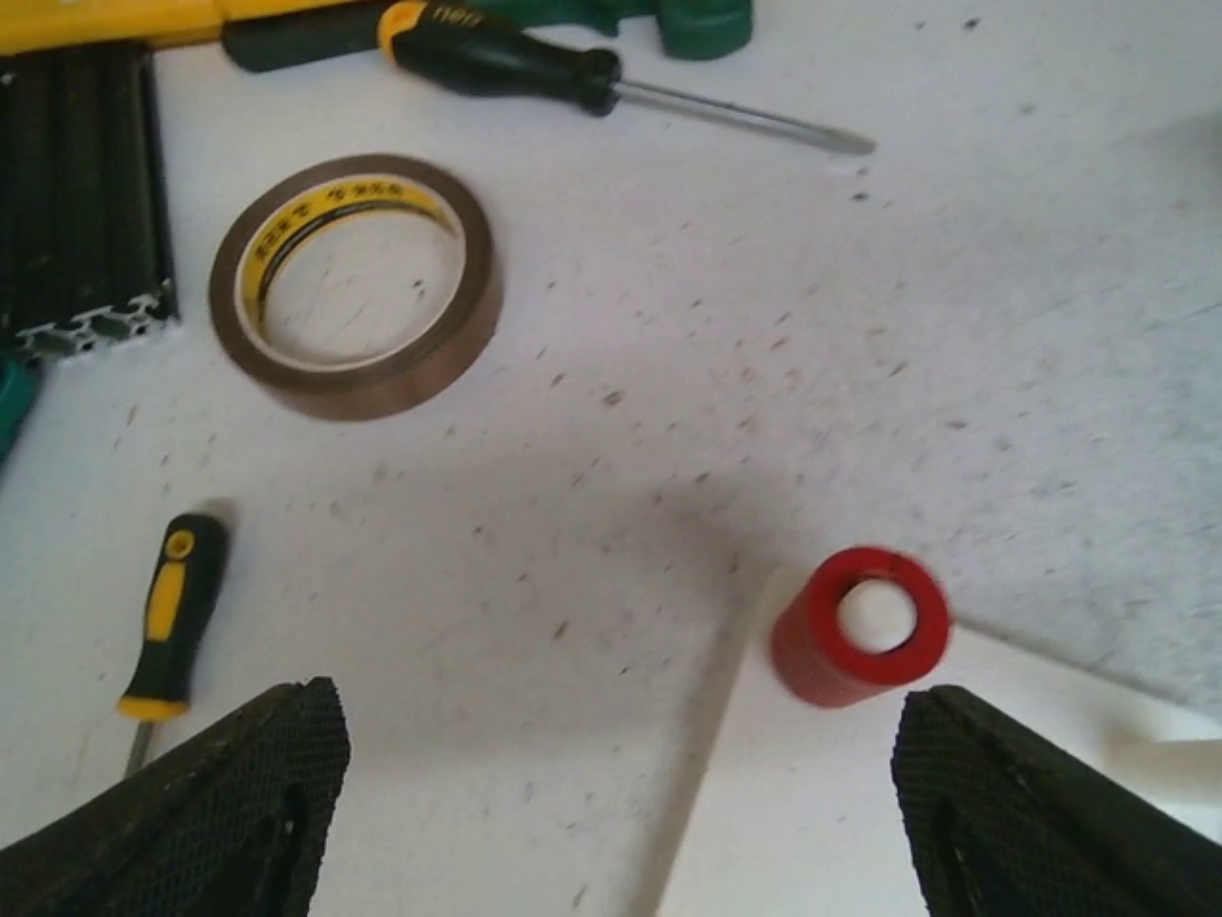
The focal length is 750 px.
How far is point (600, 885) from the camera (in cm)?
19.5
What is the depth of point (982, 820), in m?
0.075
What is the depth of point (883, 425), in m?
0.238
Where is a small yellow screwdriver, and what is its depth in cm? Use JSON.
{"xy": [184, 591], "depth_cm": 21.8}
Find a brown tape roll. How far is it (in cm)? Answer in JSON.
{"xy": [388, 383], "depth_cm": 23.7}
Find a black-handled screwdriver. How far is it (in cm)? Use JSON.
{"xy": [472, 52], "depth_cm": 28.2}
